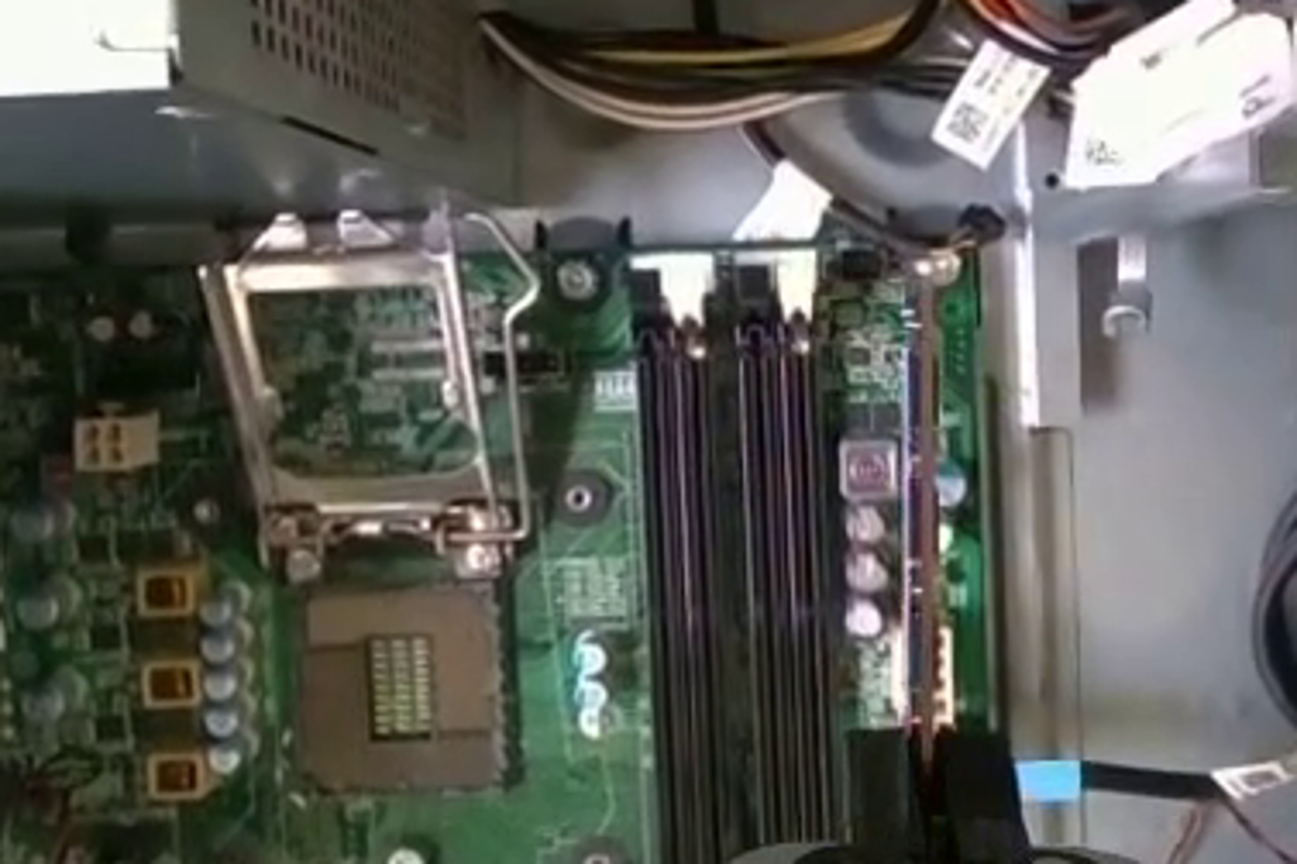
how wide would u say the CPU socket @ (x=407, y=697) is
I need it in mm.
Around 40 millimetres, I'd say.

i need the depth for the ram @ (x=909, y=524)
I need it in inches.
The depth is 10.2 inches.

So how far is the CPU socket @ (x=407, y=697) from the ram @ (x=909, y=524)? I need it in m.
Straight line: 0.107 metres.

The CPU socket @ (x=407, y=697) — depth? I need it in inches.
Looks like 10.7 inches.

